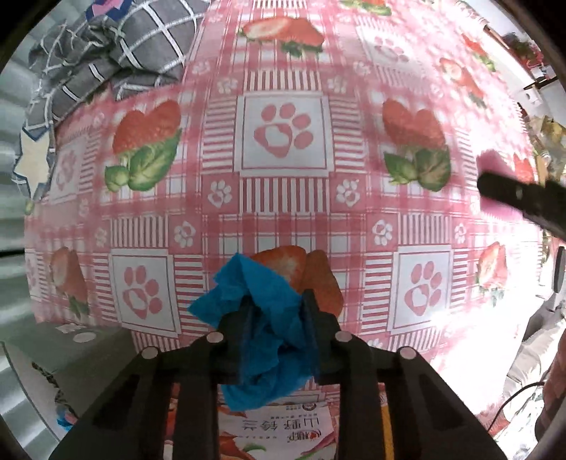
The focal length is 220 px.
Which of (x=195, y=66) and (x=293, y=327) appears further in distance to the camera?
(x=195, y=66)

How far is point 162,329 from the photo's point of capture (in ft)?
0.506

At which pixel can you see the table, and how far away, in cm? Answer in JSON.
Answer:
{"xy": [283, 197], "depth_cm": 15.0}

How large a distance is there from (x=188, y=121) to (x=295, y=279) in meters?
0.151

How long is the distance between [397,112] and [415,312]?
17.6cm

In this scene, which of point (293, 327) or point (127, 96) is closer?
point (293, 327)

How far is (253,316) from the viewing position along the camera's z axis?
0.101 m

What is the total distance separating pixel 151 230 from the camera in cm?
15.0

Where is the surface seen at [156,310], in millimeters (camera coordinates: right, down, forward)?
(-100, 58, 153)

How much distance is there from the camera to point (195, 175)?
148mm

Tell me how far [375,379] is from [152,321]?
172 millimetres

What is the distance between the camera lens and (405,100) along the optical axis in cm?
14.5

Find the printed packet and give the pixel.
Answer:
(279,429)

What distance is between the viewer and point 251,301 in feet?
0.350

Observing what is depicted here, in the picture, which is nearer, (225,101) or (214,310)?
(214,310)

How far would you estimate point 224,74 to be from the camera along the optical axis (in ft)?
0.474

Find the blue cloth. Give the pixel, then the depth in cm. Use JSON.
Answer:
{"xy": [261, 318], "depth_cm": 10.7}

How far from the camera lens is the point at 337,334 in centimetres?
7.8

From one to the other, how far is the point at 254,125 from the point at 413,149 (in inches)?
5.27

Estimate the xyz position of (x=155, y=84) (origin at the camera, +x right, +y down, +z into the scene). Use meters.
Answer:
(-0.115, -0.147, 0.140)
